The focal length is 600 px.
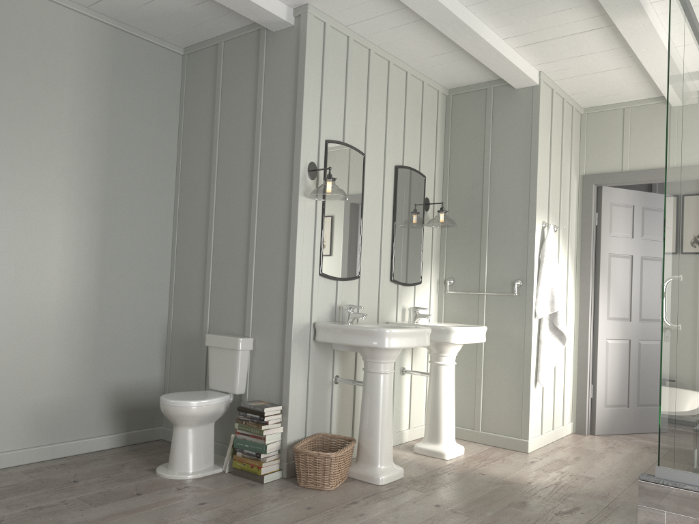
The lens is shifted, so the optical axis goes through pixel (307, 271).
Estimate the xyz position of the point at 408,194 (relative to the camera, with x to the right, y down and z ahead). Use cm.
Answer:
(75, -57, 445)

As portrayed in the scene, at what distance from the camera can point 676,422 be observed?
2177 mm

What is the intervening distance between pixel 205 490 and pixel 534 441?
2.50 metres

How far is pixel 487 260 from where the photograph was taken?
4.62 m

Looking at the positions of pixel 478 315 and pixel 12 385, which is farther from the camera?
pixel 478 315

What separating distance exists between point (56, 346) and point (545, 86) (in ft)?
12.7

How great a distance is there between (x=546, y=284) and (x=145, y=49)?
328 centimetres

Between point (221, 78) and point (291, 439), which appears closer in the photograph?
point (291, 439)

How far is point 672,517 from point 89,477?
2.77m

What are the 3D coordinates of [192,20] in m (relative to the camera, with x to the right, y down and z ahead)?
(-0.73, -1.61, 3.86)

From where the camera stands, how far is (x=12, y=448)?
3.45 metres

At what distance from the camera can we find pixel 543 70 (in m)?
4.42

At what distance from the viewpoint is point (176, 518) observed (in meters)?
2.78

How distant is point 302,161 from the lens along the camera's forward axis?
3.55 m

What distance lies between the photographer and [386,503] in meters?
3.14

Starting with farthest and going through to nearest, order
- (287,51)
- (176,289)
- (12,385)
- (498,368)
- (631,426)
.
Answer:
(631,426)
(498,368)
(176,289)
(287,51)
(12,385)

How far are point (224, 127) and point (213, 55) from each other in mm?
538

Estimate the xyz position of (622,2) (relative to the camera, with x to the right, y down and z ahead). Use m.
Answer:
(1.67, -1.42, 3.19)

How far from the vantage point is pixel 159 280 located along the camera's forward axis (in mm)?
4203

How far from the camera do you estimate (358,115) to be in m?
3.99

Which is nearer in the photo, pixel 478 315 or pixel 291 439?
pixel 291 439

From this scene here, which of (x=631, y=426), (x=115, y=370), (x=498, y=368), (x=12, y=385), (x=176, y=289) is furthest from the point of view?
(x=631, y=426)

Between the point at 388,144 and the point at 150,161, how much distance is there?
1658 millimetres
